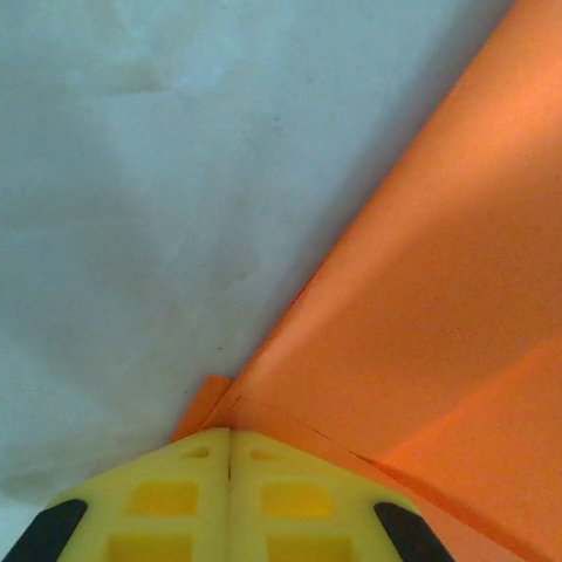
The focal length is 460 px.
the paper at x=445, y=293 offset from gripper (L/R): 0.04 meters to the right
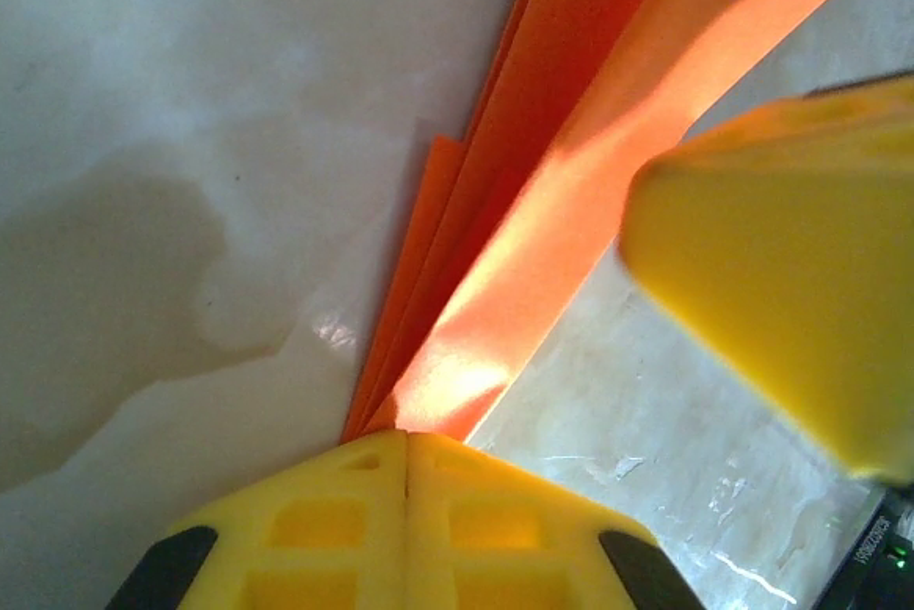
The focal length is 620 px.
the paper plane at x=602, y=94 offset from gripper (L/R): 0.03 meters to the right
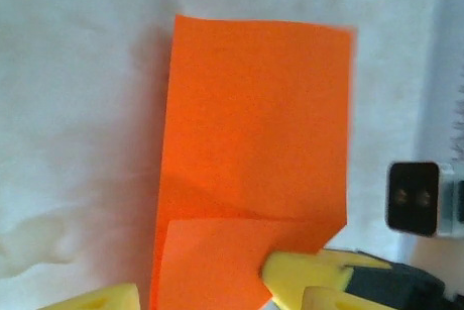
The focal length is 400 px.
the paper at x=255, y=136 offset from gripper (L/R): 0.02 meters to the right
